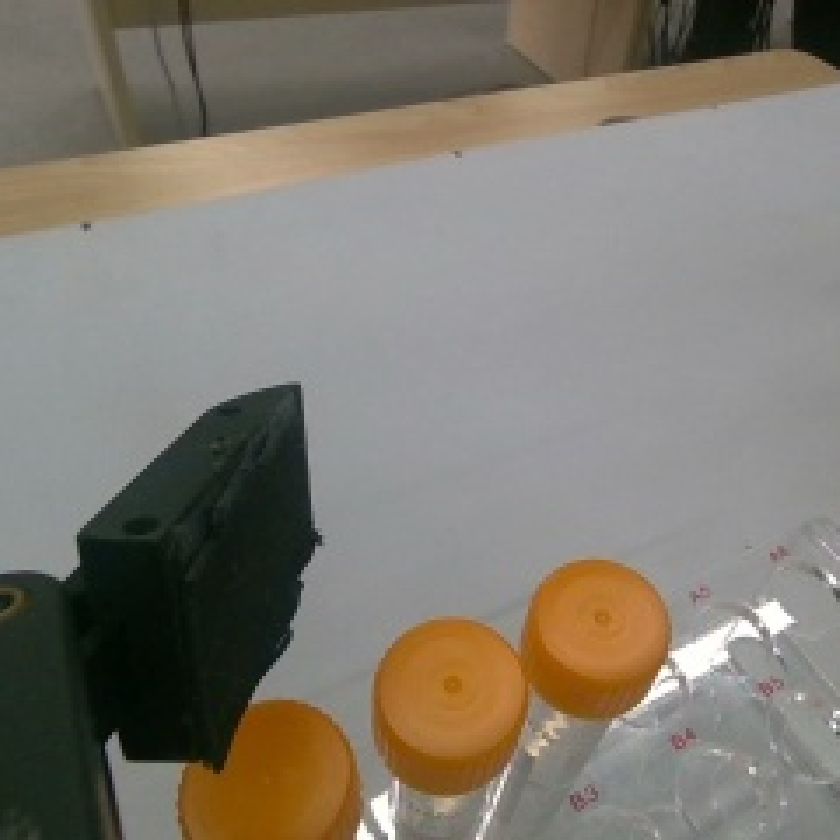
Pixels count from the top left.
From this vantage point, how far off is the orange screw cap at <449, 673>, in centimeters?
10.1

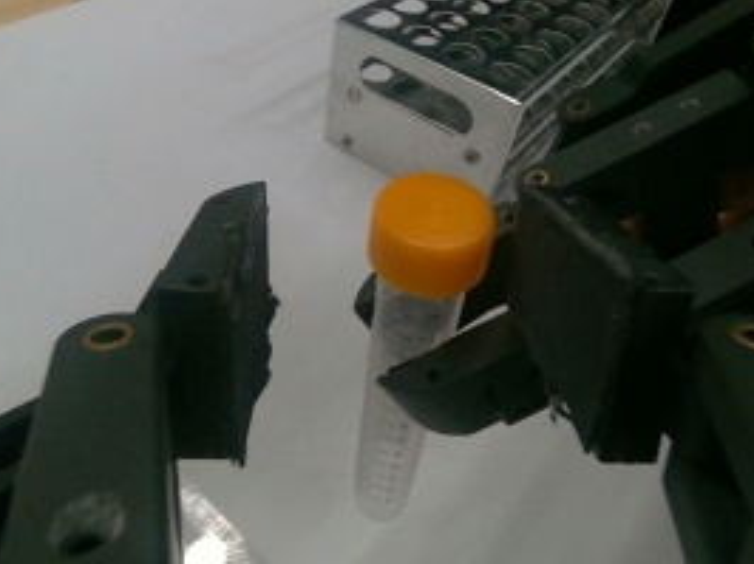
From this vantage point, how far off is the orange cap, in centimeters?
10.5

